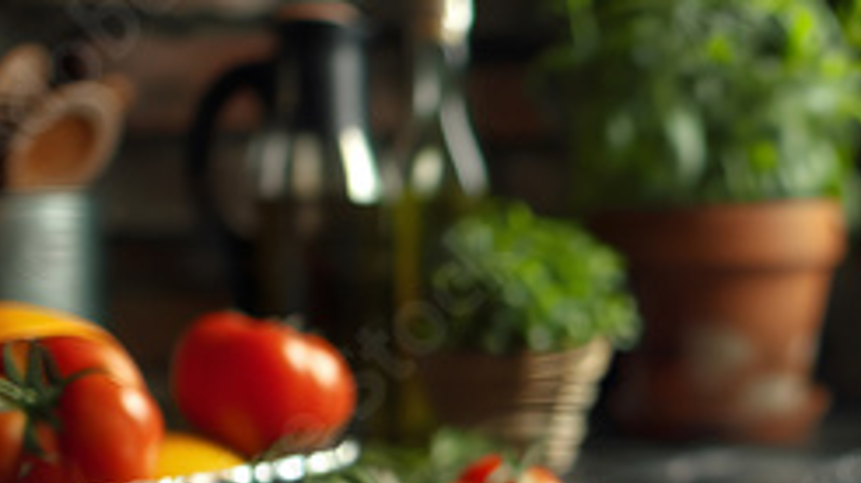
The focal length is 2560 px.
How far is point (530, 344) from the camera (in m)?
1.147
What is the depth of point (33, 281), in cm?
109.6
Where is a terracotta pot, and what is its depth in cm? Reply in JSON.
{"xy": [726, 316], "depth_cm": 125.0}
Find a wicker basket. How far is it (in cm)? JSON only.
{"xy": [519, 397], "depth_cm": 115.2}
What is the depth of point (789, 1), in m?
1.233
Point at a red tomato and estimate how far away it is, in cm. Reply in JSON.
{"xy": [260, 383], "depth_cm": 98.6}
